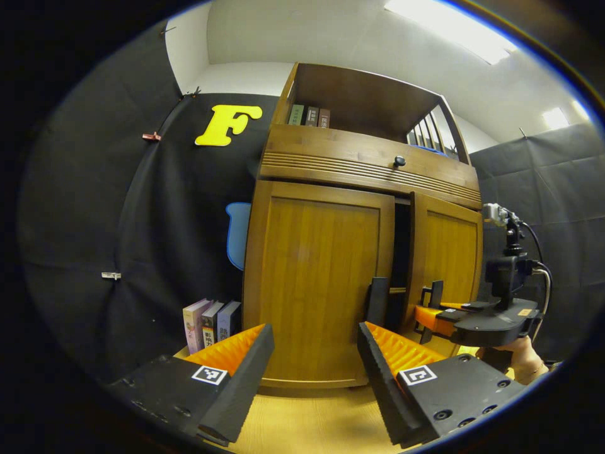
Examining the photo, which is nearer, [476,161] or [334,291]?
[334,291]

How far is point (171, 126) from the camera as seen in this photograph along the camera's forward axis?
76.2 cm

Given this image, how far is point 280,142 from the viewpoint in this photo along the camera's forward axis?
0.384m

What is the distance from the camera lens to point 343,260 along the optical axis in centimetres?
35.0

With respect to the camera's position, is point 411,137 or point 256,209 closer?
point 256,209

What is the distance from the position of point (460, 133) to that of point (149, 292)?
134.4 centimetres

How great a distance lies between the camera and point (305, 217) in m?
0.357

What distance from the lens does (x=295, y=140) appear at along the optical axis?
15.20 inches

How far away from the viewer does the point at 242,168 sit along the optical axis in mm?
824

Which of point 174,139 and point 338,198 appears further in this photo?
point 174,139

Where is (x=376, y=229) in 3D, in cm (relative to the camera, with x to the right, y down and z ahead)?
(13.9, 0.4, 36.1)

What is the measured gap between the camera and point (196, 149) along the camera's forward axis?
78.4 centimetres

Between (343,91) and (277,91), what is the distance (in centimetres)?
57.5

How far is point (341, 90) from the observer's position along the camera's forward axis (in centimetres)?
61.6

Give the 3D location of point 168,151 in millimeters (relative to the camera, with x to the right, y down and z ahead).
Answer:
(-645, -407, 744)

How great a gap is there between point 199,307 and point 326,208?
1.450 feet

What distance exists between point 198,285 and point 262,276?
545mm

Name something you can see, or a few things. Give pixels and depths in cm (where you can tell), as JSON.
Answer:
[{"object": "wooden floor", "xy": [304, 422]}, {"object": "black vertical handle", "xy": [378, 301], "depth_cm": 32.1}, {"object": "round knob", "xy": [399, 161], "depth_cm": 36.6}]
